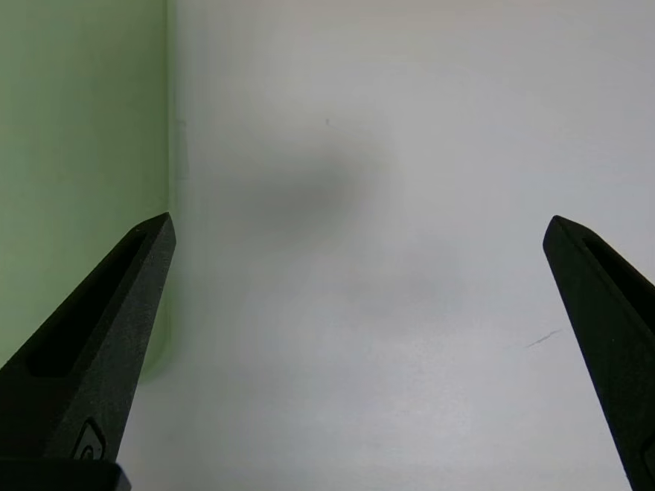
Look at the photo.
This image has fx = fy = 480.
Question: Could you estimate how far pixel x=648, y=130 is from the camera? No need to be exact. Say it as you would aloud.
Answer: Twenty-seven centimetres.

Question: What depth would a depth sensor at the camera report for pixel x=403, y=177? No need to be exact. Say it as you would aloud.
Answer: Twenty-six centimetres.

Question: Can you tell me whether pixel x=12, y=300 or pixel x=642, y=338 is closer to the camera?
Answer: Pixel x=642, y=338.

Question: From this vantage point, how far off is pixel x=153, y=181? No need to be exact. Say it as you would aloud.
Answer: Twenty-six centimetres.

Question: Let me know the depth of pixel x=357, y=90. No need to be exact. Say it as you would aloud.
Answer: Twenty-six centimetres.

Question: What distance separates pixel x=403, y=177 from pixel x=12, y=300? No need to be exact. Say it as you would aloud.
Answer: Twenty-two centimetres.

